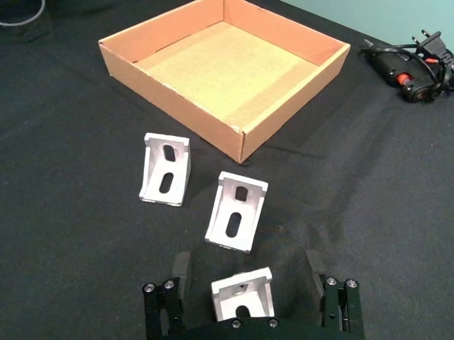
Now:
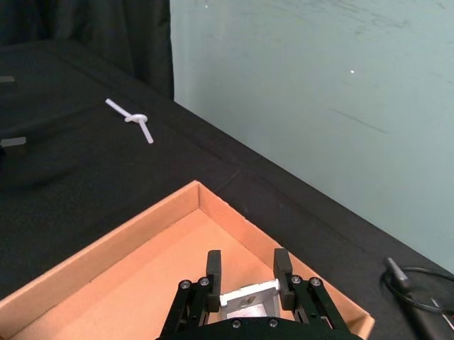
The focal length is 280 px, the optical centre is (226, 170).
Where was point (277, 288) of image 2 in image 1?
on the gripper
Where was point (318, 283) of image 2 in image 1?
on the gripper
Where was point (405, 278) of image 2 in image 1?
[373, 44]
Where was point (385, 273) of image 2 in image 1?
[362, 50]
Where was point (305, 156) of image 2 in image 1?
hidden
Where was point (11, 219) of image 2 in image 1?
[86, 27]
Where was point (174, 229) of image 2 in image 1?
[207, 30]
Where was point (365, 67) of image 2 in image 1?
out of view
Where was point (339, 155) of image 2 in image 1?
hidden
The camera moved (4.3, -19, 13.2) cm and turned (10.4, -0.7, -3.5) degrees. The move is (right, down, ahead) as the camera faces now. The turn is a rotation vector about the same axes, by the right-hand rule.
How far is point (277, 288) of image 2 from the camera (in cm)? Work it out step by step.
Match in image 1: it moves with the camera, so can't triangulate
Estimated depth: about 14.6 cm
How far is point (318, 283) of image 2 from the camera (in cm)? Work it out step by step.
Match in image 1: it moves with the camera, so can't triangulate
Estimated depth: about 13.8 cm
